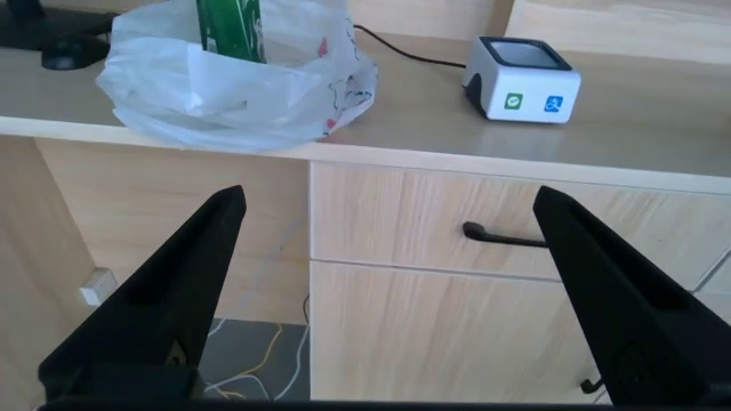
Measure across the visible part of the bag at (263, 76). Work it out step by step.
Physical size ≈ 21.8 cm
Edge pixels: (99, 76), (376, 76)
Size in pixels = 376 - 99 = 277 px
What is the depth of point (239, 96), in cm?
23.3
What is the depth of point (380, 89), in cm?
43.3
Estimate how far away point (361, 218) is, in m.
0.40
